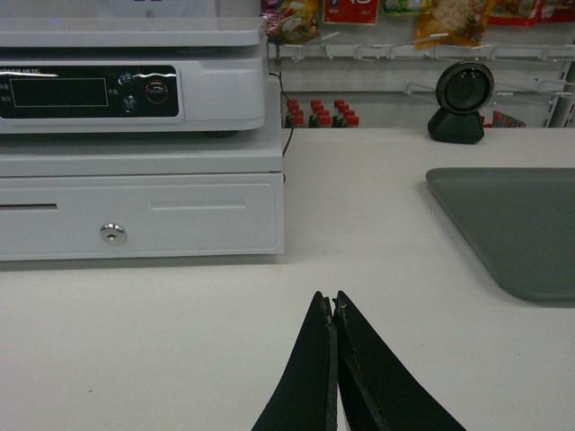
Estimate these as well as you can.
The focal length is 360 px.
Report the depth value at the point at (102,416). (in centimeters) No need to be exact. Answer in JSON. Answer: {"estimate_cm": 22}
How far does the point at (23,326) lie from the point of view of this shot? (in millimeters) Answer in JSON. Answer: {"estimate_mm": 275}
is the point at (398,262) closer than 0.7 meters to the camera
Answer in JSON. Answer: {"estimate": true}
